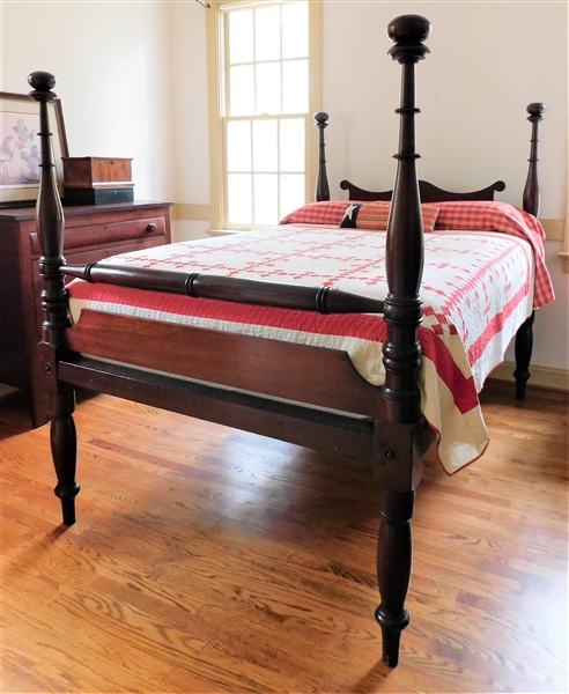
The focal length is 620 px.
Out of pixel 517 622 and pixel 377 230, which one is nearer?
pixel 517 622

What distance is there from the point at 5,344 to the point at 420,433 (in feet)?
7.36

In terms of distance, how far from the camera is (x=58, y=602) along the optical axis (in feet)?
5.74

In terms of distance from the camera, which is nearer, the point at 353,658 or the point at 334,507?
the point at 353,658

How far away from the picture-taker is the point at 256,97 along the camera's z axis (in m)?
4.13

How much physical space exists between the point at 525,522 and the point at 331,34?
297 centimetres

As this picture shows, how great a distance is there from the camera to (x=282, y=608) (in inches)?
67.2

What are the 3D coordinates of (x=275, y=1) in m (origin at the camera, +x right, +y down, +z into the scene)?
(-0.05, -2.15, 3.85)

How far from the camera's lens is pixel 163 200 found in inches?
172

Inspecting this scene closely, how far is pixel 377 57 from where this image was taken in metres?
3.59

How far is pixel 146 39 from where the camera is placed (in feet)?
13.2

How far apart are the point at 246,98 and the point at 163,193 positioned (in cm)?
86

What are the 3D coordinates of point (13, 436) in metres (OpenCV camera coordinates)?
(-1.24, 0.41, 2.82)

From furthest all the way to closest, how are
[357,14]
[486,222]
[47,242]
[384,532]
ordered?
[357,14], [486,222], [47,242], [384,532]

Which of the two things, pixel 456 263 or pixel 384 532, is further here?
pixel 456 263

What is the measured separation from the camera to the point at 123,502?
2.26 metres

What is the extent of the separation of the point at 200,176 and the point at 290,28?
1.13 metres

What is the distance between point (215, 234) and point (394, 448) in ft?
10.6

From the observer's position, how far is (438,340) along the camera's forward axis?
55.9 inches

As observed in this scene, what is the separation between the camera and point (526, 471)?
2465mm

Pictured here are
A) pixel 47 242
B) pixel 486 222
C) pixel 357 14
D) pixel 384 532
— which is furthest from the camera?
pixel 357 14

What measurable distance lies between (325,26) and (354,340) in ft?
9.64

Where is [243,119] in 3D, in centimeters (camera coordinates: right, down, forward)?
(-28, -153, 418)
